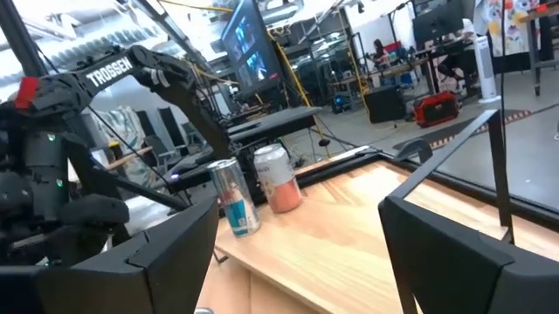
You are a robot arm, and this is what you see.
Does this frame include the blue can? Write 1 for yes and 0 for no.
1
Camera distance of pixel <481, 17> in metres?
3.67
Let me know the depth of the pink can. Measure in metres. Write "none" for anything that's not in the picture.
0.52
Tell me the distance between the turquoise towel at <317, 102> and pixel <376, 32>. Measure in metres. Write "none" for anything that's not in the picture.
none
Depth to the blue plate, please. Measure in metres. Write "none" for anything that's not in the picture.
none
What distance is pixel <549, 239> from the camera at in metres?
0.33
